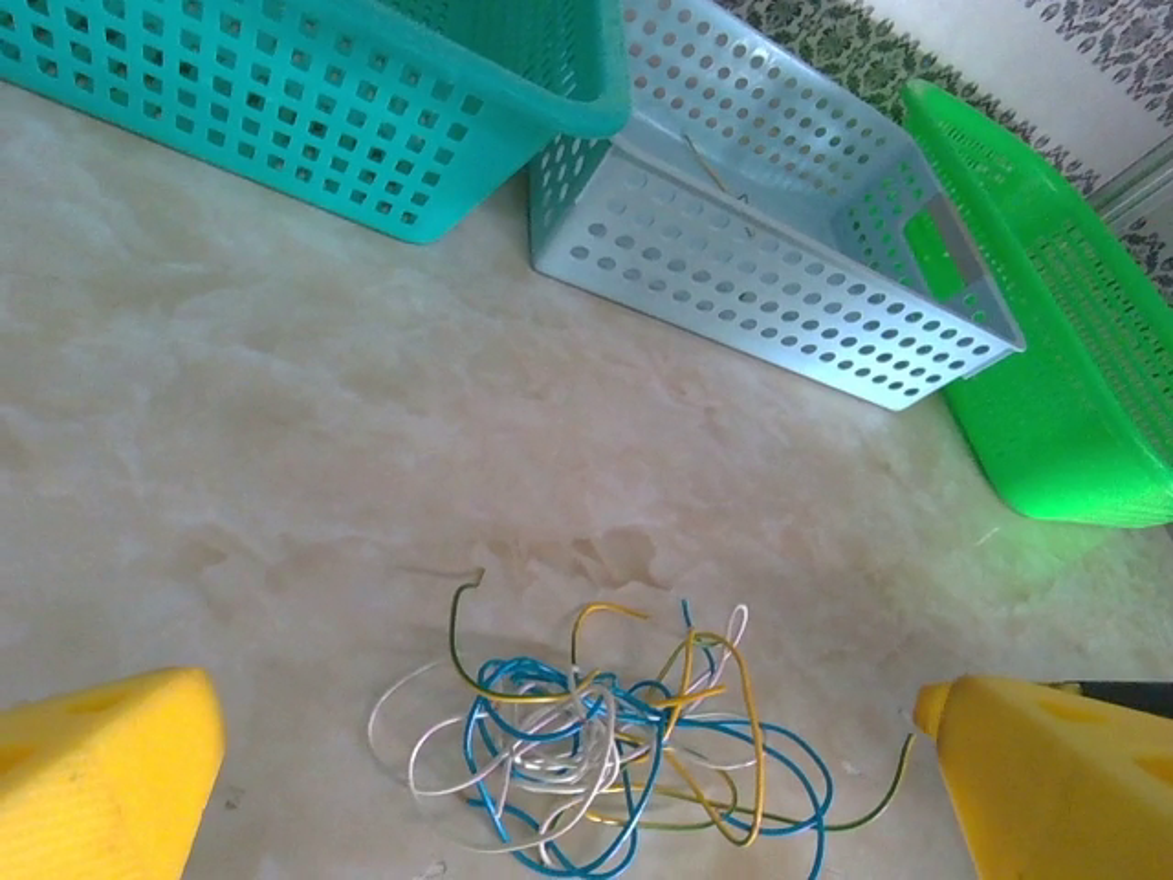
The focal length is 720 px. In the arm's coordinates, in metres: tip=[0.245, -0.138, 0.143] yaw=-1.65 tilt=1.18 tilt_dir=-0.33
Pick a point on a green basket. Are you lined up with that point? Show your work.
Green basket: pixel (1065, 422)
Where the gripper would land if lowered straight down: (305, 845)
Error right in the image ≈ 0.367 m
Error up in the image ≈ 0.242 m
Image right, in the arm's axes = (cos(yaw), sin(yaw)) = (cos(-1.65), sin(-1.65)) = (-0.079, -0.997)
Image up, in the arm's axes = (-sin(yaw), cos(yaw)) = (0.997, -0.079)
Move = error right × image right + error up × image up = 0.367 × (-0.079, -0.997) + 0.242 × (0.997, -0.079) = (0.212, -0.385) m
New position = tip + move = (0.245, -0.138) + (0.212, -0.385) = (0.457, -0.523) m
Distance to move = √(0.212² + (-0.385)²) = 0.440 m
Lined up (within 0.02 m)? 0.440 ≥ 0.02, so no
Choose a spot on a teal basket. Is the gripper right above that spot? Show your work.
Teal basket: pixel (385, 110)
Where the gripper would land if lowered straight down: (305, 845)
Error right in the image ≈ -0.042 m, ignoring height (the point only appears right of the landing spot because of the viewpoint)
Error up in the image ≈ 0.204 m
Image right, in the arm's axes = (cos(yaw), sin(yaw)) = (cos(-1.65), sin(-1.65)) = (-0.079, -0.997)
Image up, in the arm's axes = (-sin(yaw), cos(yaw)) = (0.997, -0.079)
Move = error right × image right + error up × image up = -0.042 × (-0.079, -0.997) + 0.204 × (0.997, -0.079) = (0.207, 0.026) m
New position = tip + move = (0.245, -0.138) + (0.207, 0.026) = (0.452, -0.112) m
Distance to move = √(0.207² + 0.026²) = 0.209 m
Lined up (within 0.02 m)? 0.209 ≥ 0.02, so no
